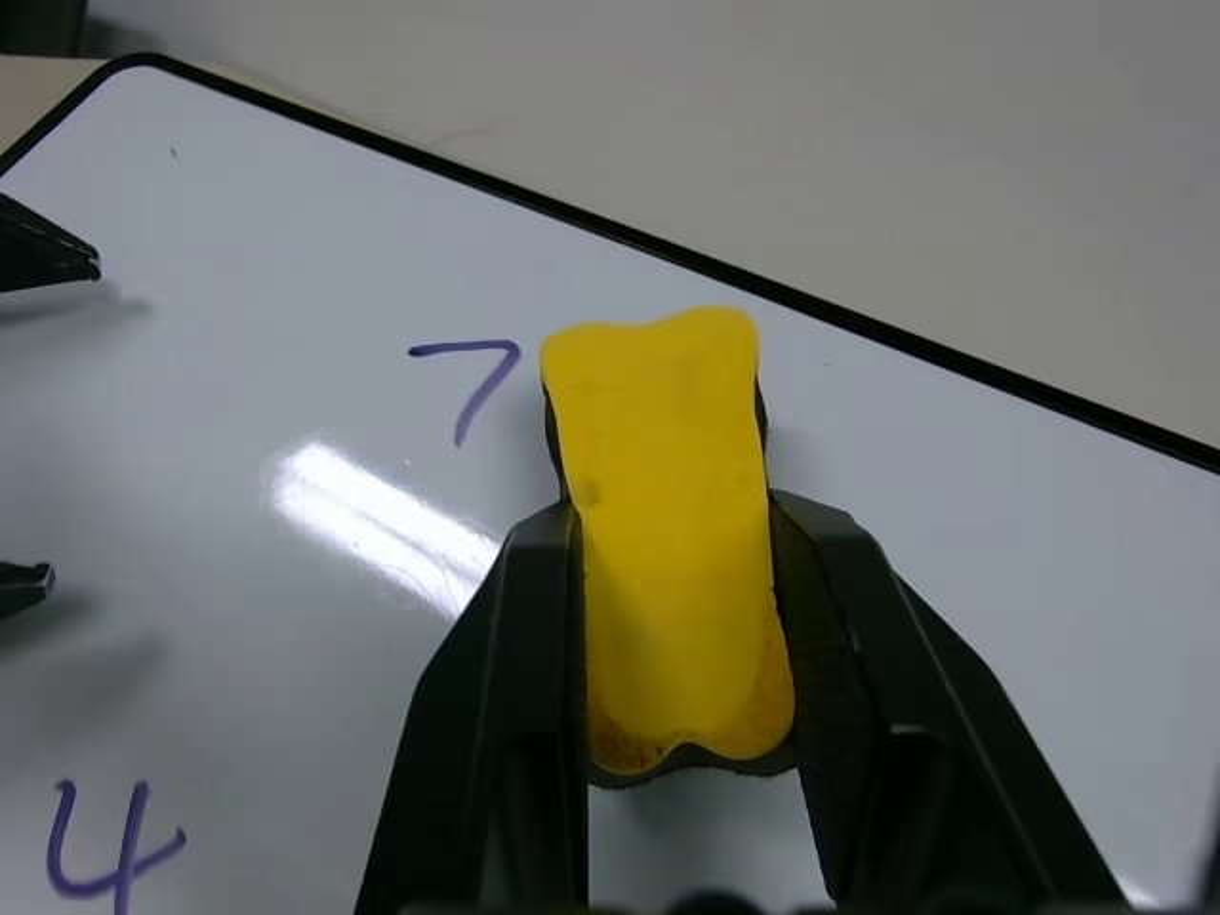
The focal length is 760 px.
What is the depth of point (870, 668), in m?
0.067
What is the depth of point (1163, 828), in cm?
10.4
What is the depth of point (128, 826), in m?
0.119
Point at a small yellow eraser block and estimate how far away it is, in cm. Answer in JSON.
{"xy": [654, 399], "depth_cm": 10.8}
